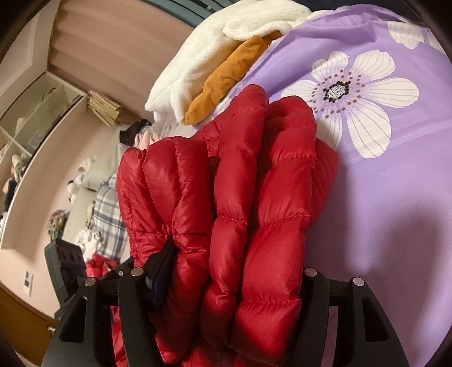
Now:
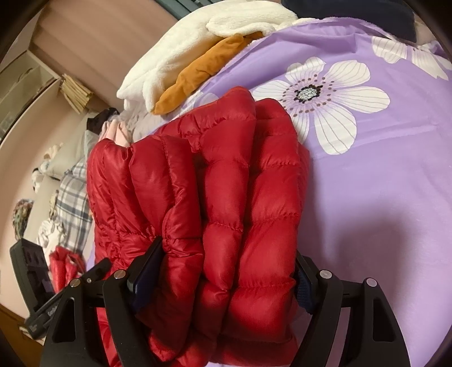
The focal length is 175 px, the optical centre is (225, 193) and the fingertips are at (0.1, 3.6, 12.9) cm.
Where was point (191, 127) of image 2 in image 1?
[212, 132]
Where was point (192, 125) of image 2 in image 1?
[214, 129]
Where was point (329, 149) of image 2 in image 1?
[365, 152]
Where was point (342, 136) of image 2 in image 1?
[377, 136]
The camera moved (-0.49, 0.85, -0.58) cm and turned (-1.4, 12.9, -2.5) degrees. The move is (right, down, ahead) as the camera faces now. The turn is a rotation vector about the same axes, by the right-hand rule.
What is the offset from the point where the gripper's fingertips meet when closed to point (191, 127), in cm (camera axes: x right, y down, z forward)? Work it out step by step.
Match in image 1: (212, 132)
Lens distortion: too large to triangulate
Depth ~ 13.5 cm
Right of the camera ~ -2.8 cm
Down from the camera ~ -5.5 cm
From the fingertips = (right, down, depth) - fingertips = (-2.8, -5.5, 13.5) - (0.1, 3.6, 12.9) = (-2.9, -9.1, 0.6) cm
Would the fingertips close on that exact spot? no
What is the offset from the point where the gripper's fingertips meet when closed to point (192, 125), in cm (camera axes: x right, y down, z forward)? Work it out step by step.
Match in image 1: (214, 129)
Lens distortion: too large to triangulate
Depth ~ 13.4 cm
Right of the camera ~ -2.7 cm
Down from the camera ~ -5.7 cm
From the fingertips = (right, down, depth) - fingertips = (-2.7, -5.7, 13.4) - (0.1, 3.6, 12.9) = (-2.8, -9.3, 0.5) cm
Would the fingertips close on that exact spot? no
